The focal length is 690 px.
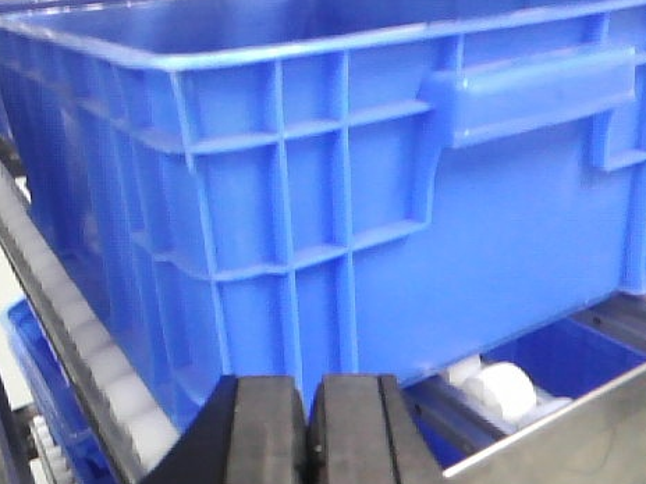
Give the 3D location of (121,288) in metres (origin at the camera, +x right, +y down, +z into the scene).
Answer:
(-0.099, 0.023, 0.335)

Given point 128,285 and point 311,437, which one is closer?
point 311,437

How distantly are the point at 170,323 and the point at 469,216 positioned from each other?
0.139m

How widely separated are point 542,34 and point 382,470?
0.251 m

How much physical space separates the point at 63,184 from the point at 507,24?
0.906 ft

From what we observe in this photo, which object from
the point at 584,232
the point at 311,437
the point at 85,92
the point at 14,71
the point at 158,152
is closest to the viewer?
the point at 311,437

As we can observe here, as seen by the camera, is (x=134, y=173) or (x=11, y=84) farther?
(x=11, y=84)

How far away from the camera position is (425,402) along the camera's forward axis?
340 millimetres

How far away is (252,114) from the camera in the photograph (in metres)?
0.230

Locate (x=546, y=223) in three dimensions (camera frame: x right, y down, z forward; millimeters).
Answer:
(108, -9, 341)

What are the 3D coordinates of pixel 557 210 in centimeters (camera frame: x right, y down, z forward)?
(11.4, -1.5, 34.1)

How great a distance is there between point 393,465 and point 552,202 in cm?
27.2

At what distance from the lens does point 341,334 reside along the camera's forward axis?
0.283 meters

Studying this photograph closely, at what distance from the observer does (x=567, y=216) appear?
1.139 feet

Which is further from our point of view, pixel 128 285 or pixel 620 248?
pixel 620 248

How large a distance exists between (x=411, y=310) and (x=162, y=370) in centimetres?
11.3

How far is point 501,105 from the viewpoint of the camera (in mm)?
268

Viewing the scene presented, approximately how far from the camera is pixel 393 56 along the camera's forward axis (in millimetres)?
254

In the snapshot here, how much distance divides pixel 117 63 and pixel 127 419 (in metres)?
0.156

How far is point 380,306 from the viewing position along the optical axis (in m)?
0.298

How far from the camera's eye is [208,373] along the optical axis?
0.879 feet

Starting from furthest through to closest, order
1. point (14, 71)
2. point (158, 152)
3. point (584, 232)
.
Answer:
point (14, 71) > point (584, 232) > point (158, 152)

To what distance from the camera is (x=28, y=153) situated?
0.484 m
